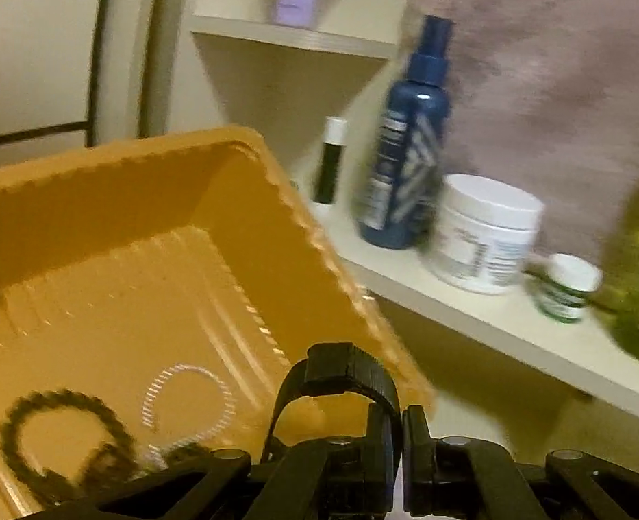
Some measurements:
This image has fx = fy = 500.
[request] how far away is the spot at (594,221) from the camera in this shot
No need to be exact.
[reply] Maybe 29 centimetres.
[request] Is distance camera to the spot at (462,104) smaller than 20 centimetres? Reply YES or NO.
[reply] NO
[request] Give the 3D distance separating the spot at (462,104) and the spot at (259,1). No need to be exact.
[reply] 20 centimetres or so.
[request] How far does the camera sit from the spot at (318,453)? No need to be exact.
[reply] The camera is 9 centimetres from the spot at (318,453).
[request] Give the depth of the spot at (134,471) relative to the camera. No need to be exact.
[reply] Close to 23 centimetres.
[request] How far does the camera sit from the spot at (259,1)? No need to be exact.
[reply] 39 centimetres, roughly.
